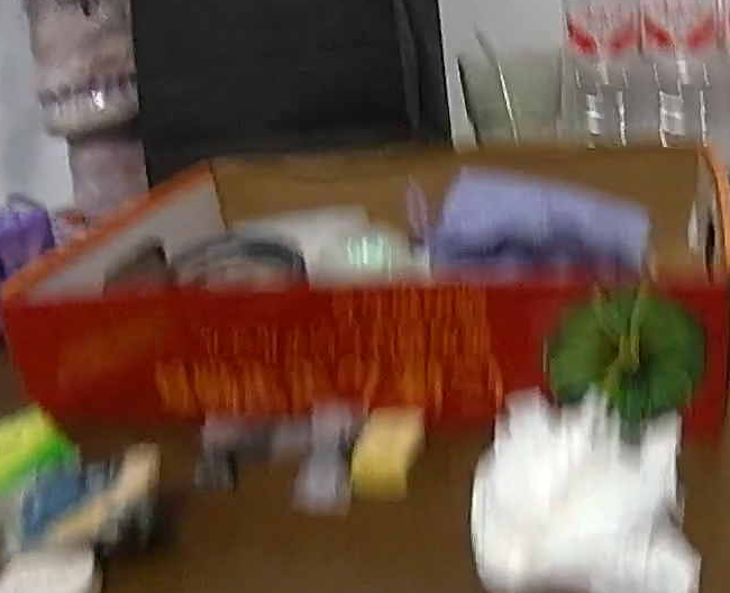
Seen from the camera, of the crumpled white tissue at 584,517 and the point at 130,504 the further one is the point at 130,504.
From the look of it, the point at 246,536 is 29.4 cm from the camera.
The Euclidean distance from the point at 119,231 to the crumpled white tissue at 584,517 measures 33.8 cm.
The camera sees the point at 119,231 at a depth of 47.5 cm.
